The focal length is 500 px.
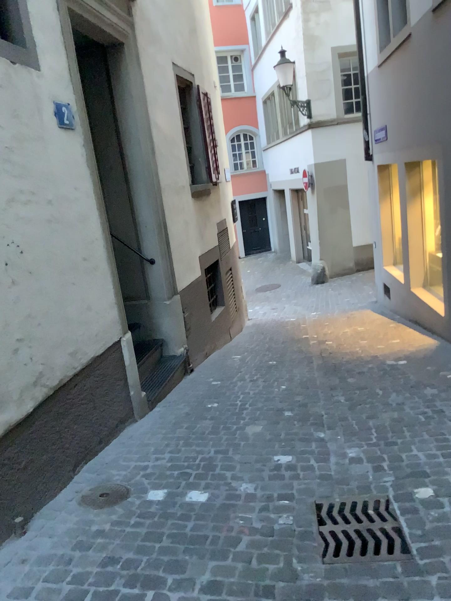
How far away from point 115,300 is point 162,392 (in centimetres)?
116

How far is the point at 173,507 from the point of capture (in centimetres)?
253

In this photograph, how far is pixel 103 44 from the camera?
429cm

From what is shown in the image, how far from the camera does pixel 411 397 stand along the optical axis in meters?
3.85

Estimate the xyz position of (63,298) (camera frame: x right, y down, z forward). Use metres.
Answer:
(-0.96, 0.03, 2.99)

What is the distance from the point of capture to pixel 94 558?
2145mm

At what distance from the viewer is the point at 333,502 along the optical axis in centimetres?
247

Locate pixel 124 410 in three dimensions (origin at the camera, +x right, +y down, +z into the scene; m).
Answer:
(-0.75, 0.88, 3.76)

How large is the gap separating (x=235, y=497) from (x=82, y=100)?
2.79 meters

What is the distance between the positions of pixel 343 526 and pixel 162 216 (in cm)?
346

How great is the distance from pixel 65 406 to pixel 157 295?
84.8 inches

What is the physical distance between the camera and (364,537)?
217 cm

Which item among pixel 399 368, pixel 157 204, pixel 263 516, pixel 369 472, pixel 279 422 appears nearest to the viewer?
pixel 263 516

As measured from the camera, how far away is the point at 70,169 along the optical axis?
3.23m

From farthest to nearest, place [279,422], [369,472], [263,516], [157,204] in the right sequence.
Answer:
[157,204] > [279,422] > [369,472] > [263,516]

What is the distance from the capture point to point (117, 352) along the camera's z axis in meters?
3.68

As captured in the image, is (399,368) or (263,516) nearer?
(263,516)

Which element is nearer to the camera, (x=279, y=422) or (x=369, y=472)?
(x=369, y=472)

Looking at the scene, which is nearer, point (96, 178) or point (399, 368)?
point (96, 178)

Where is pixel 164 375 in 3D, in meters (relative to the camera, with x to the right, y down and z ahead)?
(-0.56, 0.77, 4.70)

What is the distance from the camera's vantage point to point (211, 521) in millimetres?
2387

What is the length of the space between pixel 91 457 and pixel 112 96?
3.17m

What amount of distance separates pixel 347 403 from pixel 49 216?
258cm
